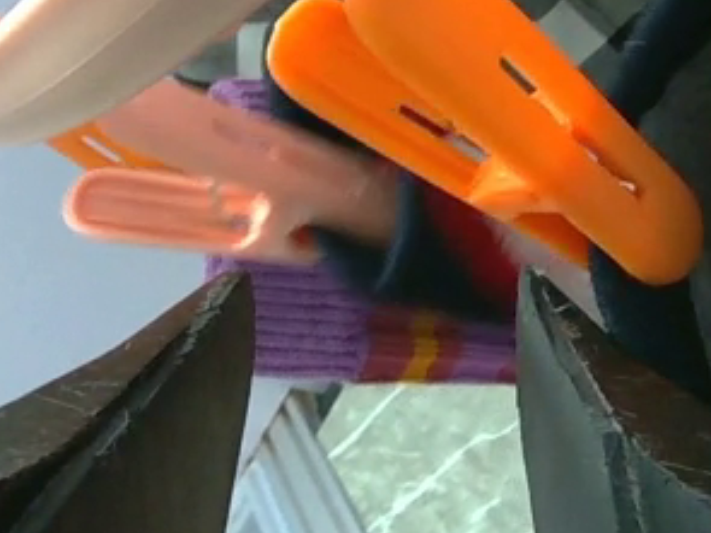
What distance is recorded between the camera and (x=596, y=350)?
10.9cm

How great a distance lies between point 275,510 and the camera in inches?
31.07

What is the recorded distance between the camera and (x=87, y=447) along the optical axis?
0.086 metres

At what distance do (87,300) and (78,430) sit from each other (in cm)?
63.7

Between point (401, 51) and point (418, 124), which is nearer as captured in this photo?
point (401, 51)

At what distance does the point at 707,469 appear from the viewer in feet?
0.246

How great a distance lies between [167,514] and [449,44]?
0.062 m

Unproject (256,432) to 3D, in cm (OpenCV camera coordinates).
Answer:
(-8.4, 14.2, 84.0)

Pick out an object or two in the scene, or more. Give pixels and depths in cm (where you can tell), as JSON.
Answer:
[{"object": "orange clip", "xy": [492, 114], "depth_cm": 11.8}, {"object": "purple cuff", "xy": [348, 321]}]

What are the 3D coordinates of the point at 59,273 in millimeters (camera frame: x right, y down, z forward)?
(-208, 4, 685)

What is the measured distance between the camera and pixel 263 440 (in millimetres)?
838

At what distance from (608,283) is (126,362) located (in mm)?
73

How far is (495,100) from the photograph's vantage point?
11.8 cm

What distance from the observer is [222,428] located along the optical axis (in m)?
0.131

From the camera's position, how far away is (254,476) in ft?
2.722

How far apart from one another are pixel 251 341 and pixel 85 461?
0.069m
